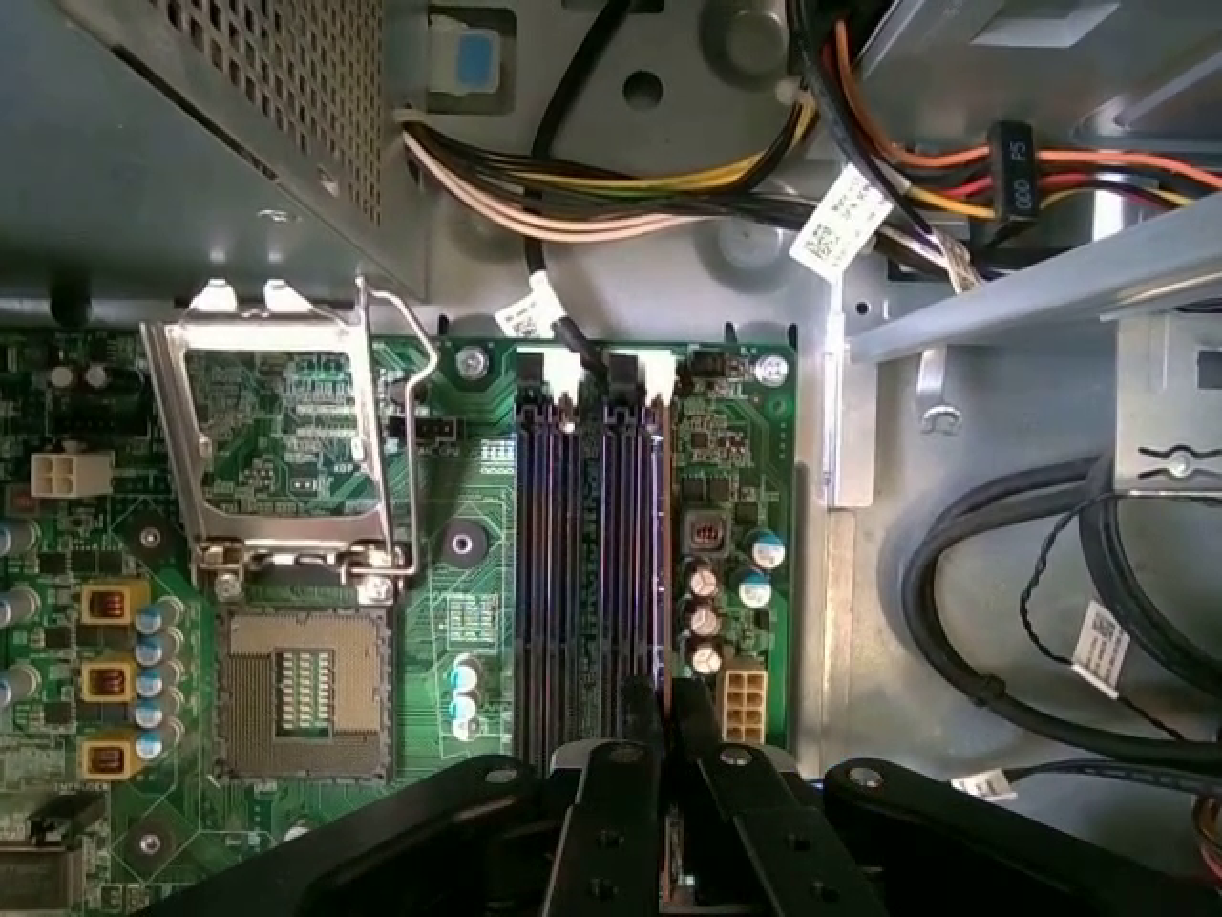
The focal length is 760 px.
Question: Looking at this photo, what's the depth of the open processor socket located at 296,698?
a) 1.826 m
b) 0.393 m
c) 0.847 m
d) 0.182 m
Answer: d

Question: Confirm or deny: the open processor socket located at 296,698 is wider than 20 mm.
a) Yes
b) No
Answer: a

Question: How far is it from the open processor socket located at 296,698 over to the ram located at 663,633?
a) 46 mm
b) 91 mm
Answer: b

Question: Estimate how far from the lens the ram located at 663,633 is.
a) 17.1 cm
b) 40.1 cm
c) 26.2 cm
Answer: a

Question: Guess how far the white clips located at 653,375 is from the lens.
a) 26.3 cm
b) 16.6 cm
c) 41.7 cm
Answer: b

